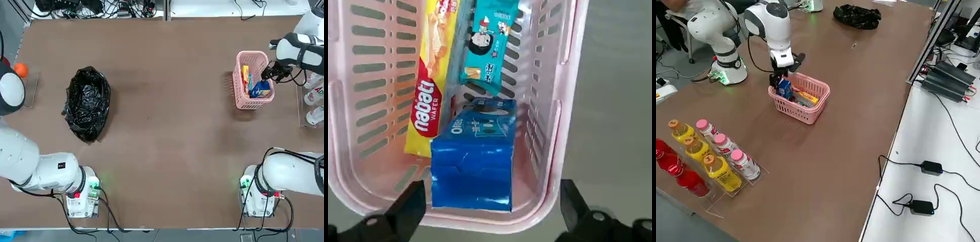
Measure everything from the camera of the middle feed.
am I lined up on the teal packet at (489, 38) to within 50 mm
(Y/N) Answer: N
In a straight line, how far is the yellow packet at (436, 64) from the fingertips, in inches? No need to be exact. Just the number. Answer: 5
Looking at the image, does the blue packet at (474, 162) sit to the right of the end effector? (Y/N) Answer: N
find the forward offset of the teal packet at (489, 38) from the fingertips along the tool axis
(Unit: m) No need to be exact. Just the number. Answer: 0.13
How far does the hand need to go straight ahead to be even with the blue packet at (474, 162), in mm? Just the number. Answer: 7
